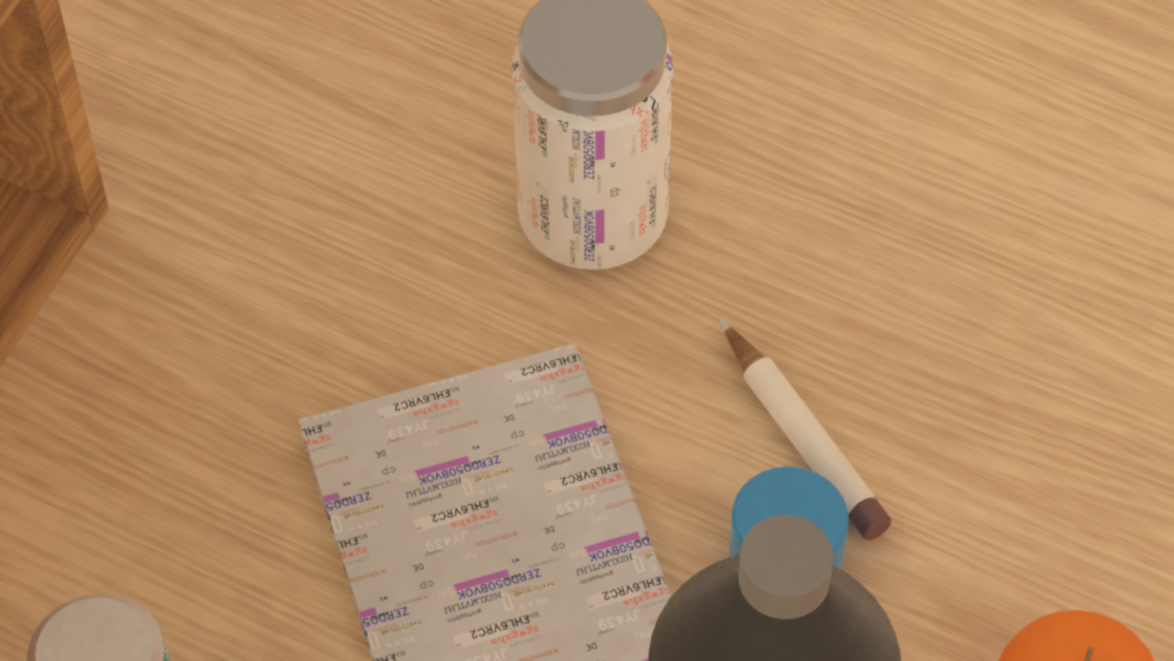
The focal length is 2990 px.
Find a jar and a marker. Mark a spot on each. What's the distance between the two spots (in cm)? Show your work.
Jar: pixel (592, 129), depth ≈ 130.5 cm
Marker: pixel (808, 435), depth ≈ 133.8 cm
Offset in the image plane ≈ 16.6 cm
Depth offset = 133.8 - 130.5 = 3.3 cm
Total distance = √(offset in the image plane² + depth offset²) = √(16.6² + 3.3²) = 16.9 cm
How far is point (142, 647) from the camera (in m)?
1.151
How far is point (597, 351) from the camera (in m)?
1.380
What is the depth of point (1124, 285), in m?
1.399
